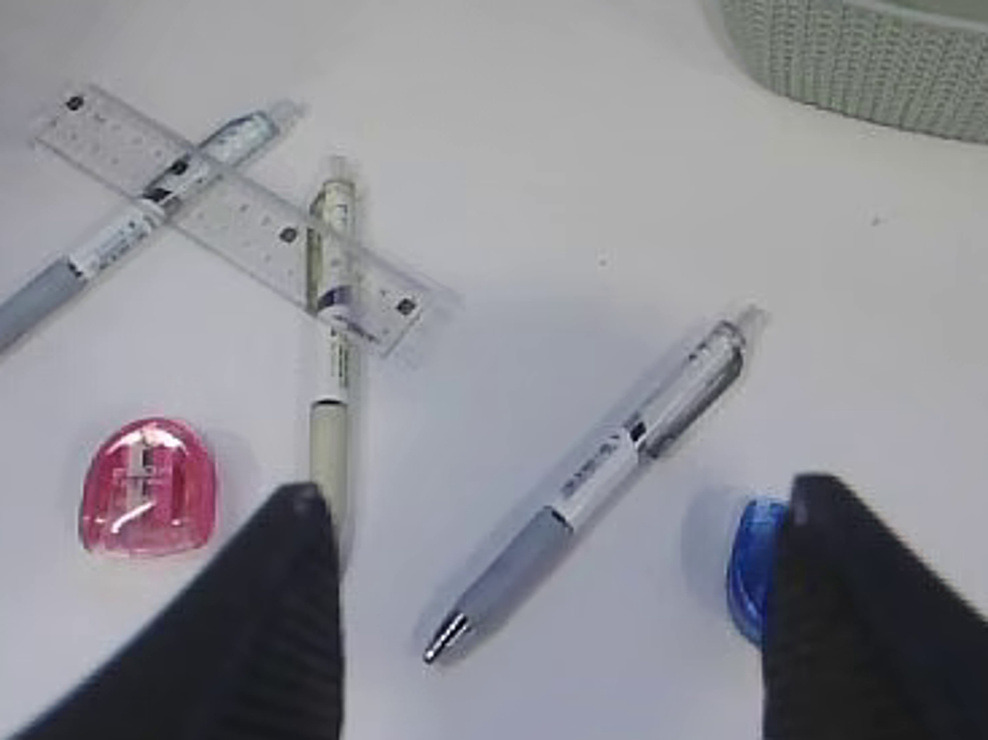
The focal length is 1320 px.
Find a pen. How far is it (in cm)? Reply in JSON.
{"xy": [709, 370], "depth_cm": 41.6}
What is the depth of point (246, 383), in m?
0.431
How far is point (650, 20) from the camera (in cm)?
49.8
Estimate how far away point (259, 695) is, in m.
0.088
